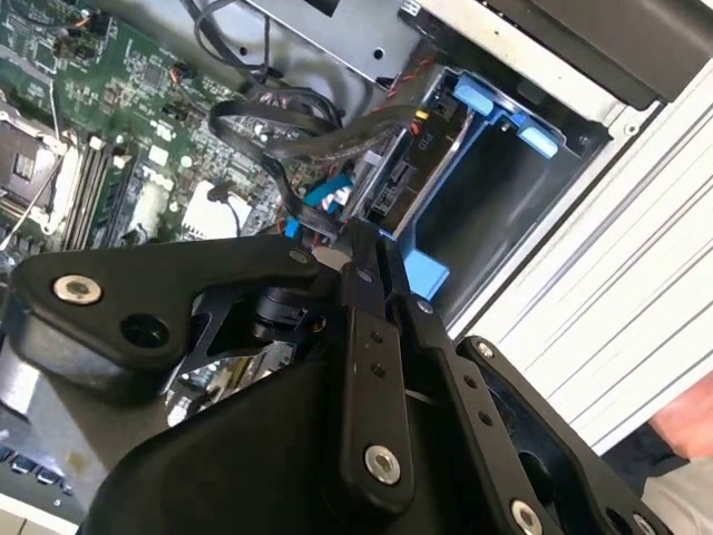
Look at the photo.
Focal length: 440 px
How far is point (84, 338) to point (167, 435) (centimetres)? No need to be exact. -> 2cm
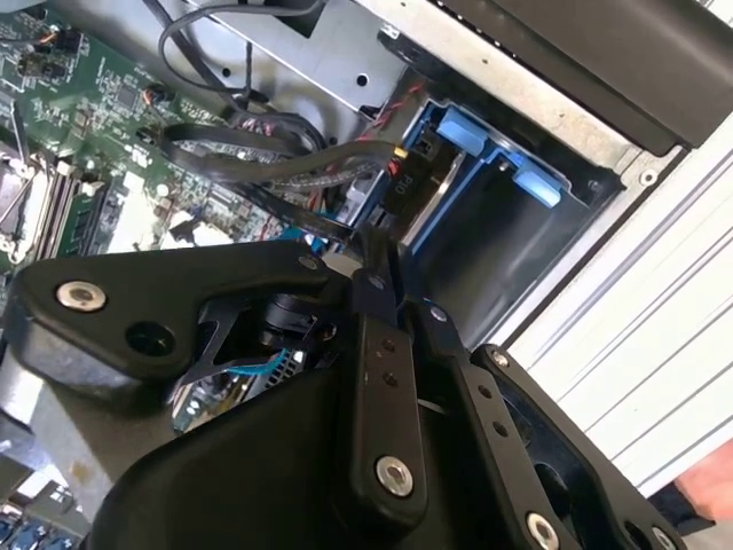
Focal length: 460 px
How far is point (170, 62) to point (517, 42) (centimetres)? No need to be exact. -> 25cm
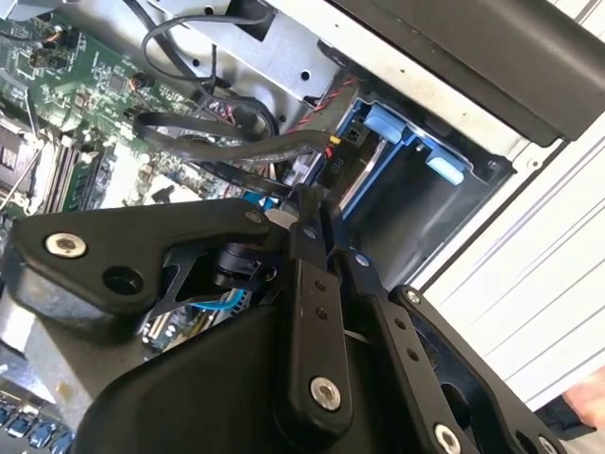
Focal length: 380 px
How far is point (484, 100) to point (393, 324) (centimetres)? No need to be exact. -> 9cm
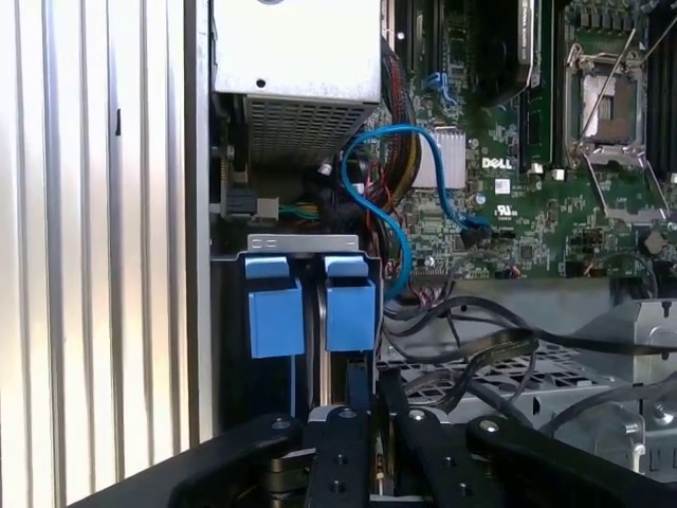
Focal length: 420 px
How far is point (636, 121) to point (570, 273) (centimetres)? No need to be exact. -> 15cm
